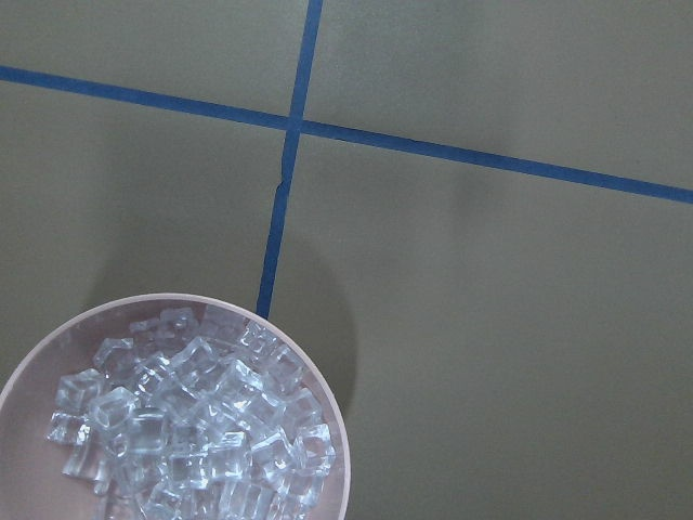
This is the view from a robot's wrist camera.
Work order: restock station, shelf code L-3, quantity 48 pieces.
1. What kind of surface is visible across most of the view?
A plain greyish-brown surface with blue lines
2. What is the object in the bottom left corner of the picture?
It is a round, pale pink bowl holding clear, cube-like pieces.
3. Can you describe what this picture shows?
A pale pink bowl of clear, ice-like cubes sits on a greyish-brown surface marked with crossing blue lines.
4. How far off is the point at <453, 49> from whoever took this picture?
373 mm
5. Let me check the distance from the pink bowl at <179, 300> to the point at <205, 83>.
175 mm
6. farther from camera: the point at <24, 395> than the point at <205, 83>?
No
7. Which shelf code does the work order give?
Shelf code L-3
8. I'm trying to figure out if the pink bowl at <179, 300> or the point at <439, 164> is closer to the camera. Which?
The pink bowl at <179, 300>
